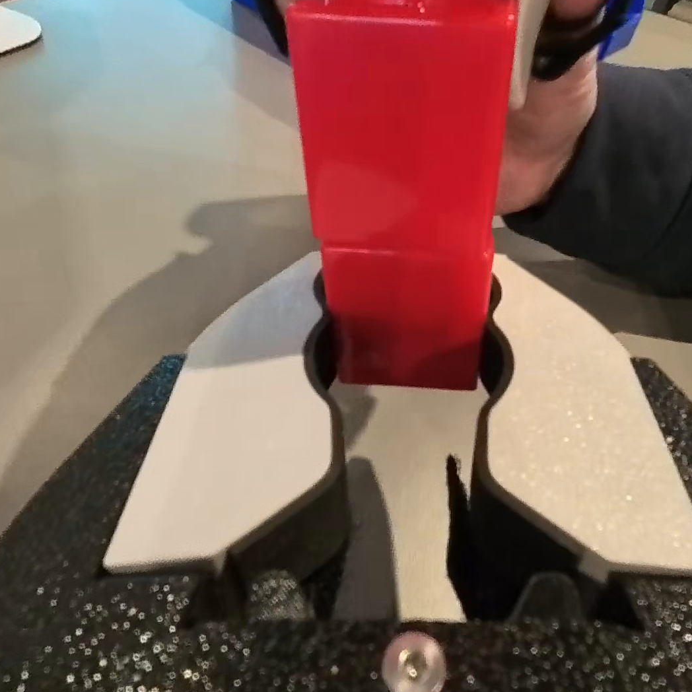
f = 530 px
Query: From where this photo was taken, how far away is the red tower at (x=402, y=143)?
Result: 0.077 m
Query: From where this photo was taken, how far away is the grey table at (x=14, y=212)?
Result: 0.255 m
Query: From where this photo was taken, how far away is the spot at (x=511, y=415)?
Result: 0.081 m
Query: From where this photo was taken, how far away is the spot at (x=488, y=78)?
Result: 0.067 m
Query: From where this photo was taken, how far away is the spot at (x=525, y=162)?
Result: 0.176 m
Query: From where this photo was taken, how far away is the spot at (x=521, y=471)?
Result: 0.072 m
